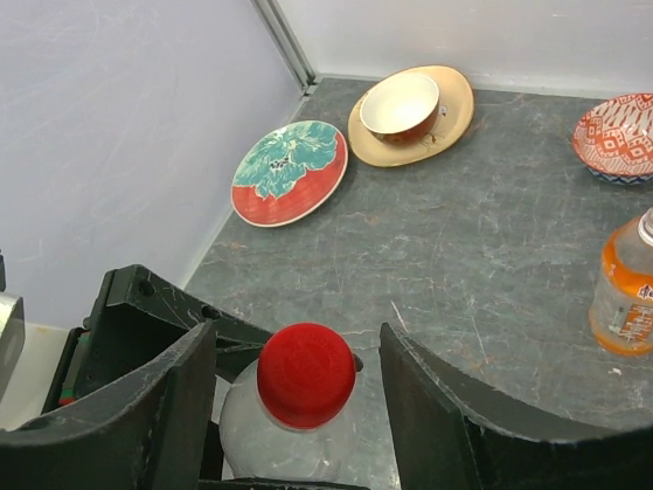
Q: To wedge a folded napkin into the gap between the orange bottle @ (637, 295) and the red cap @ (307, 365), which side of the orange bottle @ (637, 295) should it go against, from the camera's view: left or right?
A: Left
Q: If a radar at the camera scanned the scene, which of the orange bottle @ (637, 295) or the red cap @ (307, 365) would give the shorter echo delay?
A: The red cap
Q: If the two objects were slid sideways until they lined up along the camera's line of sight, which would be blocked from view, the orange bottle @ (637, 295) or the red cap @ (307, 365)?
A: The orange bottle
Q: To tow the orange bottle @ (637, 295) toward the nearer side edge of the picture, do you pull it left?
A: No
